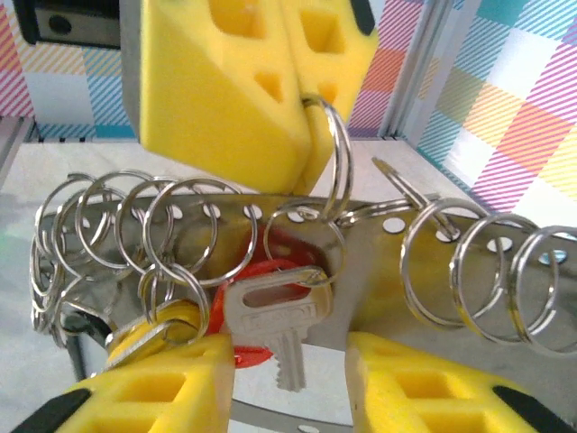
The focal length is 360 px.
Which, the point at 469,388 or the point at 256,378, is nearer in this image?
the point at 469,388

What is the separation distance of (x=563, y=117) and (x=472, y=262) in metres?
0.590

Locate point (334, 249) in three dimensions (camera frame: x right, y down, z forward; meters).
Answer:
(0.012, 0.007, 0.081)

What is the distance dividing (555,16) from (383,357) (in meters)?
0.666

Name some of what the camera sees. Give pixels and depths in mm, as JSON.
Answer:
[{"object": "key", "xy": [271, 311], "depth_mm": 82}]

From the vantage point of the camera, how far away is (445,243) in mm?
79

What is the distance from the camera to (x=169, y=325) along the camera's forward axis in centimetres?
7.8

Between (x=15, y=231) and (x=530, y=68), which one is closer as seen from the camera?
(x=15, y=231)

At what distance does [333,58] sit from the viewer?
0.233 feet

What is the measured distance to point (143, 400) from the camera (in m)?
0.069

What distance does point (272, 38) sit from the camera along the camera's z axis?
0.211ft

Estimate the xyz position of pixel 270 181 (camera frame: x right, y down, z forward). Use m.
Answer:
(-0.003, -0.007, 0.070)

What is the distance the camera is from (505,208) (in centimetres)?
60.4

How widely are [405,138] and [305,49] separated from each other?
2.701ft

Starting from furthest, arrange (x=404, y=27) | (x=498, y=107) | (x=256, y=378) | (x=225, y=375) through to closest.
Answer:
(x=404, y=27)
(x=498, y=107)
(x=256, y=378)
(x=225, y=375)

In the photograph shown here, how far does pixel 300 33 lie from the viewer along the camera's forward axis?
0.226 feet

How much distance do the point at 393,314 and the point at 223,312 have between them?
42 millimetres

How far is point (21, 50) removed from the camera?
529 millimetres
